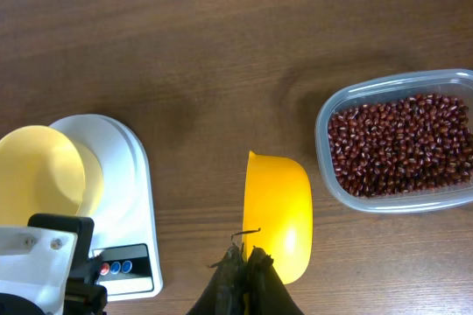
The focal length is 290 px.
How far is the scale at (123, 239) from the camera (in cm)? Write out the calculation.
Real span ≈ 22.0 cm
Edges: (90, 114), (144, 296)
Span in the image = √((144 - 90)² + (296 - 114)²) = 190 px
Depth = focal length × real span / span in the image = 290 × 22.0 / 190 = 33.6 cm
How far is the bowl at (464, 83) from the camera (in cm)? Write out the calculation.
Real span ≈ 12.3 cm
Edges: (403, 73), (428, 210)
Span in the image = √((428 - 403)² + (210 - 73)²) = 139 px
Depth = focal length × real span / span in the image = 290 × 12.3 / 139 = 25.7 cm
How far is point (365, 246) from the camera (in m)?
0.311
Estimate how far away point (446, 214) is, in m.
0.304
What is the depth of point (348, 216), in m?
0.318
